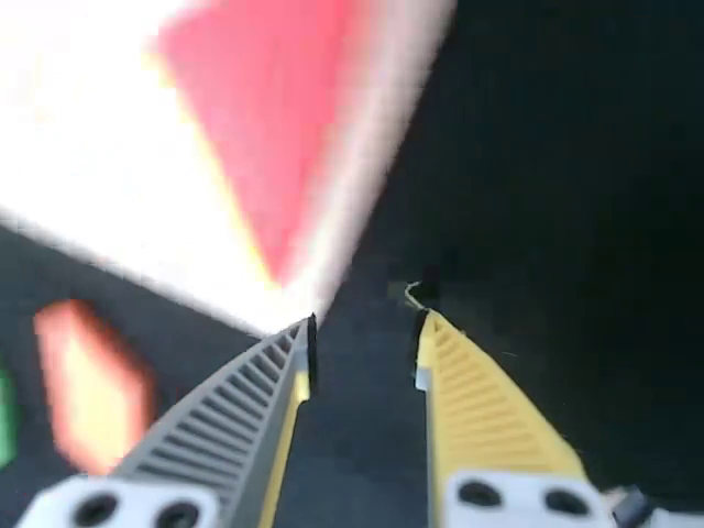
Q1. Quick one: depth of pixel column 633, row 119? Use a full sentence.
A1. Relative to the camera, pixel column 633, row 119 sits at a depth of 11.0cm.

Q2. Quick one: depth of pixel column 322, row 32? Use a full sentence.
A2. Relative to the camera, pixel column 322, row 32 sits at a depth of 11.3cm.

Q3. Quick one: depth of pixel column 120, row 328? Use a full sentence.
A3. Relative to the camera, pixel column 120, row 328 sits at a depth of 15.5cm.

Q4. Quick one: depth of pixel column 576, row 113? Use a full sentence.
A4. Relative to the camera, pixel column 576, row 113 sits at a depth of 11.1cm.

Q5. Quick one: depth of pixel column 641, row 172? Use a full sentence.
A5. Relative to the camera, pixel column 641, row 172 sits at a depth of 11.4cm.

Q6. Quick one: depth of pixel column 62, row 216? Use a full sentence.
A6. Relative to the camera, pixel column 62, row 216 sits at a depth of 14.6cm.

